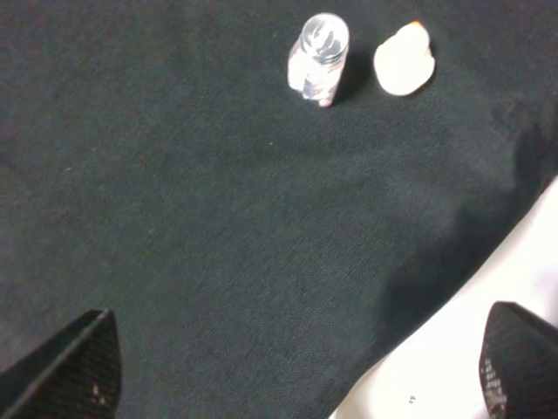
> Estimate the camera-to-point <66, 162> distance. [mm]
Maybe 414 mm.
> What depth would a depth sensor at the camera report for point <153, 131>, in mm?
Maybe 419 mm.
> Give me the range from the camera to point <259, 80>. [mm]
I'd say 430 mm.
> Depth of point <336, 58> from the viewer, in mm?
Its depth is about 352 mm.
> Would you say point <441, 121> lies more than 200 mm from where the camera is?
Yes.
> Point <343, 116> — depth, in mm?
Around 428 mm.
